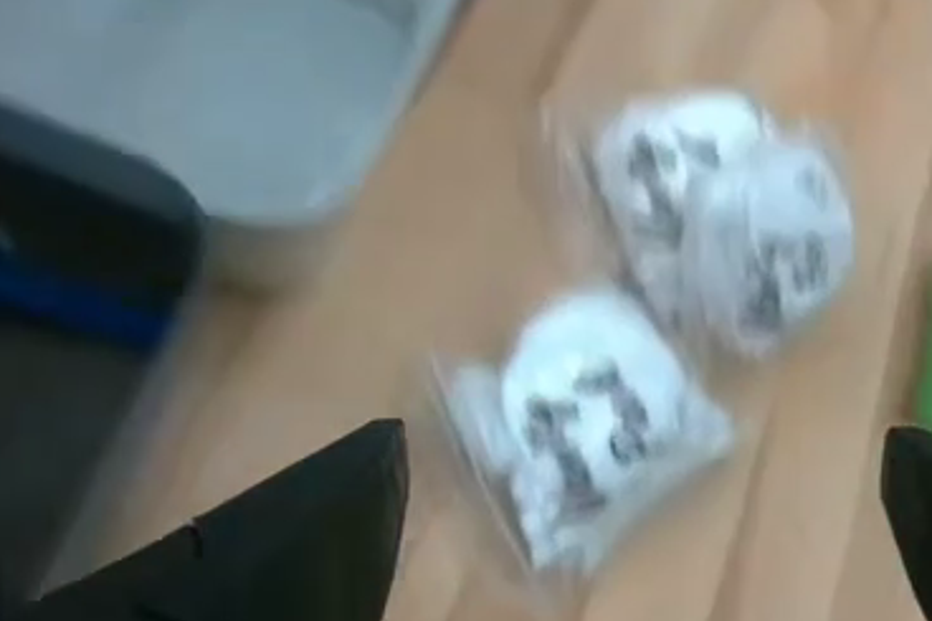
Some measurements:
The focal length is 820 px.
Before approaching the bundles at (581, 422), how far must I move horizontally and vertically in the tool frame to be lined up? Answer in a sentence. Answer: To center the bundles at (581, 422) on the tool axis, the gripper moves 8 mm to the left and 66 mm down.
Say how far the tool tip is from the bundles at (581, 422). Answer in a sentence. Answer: The bundles at (581, 422) lies roughly 153 mm from the fingertips.
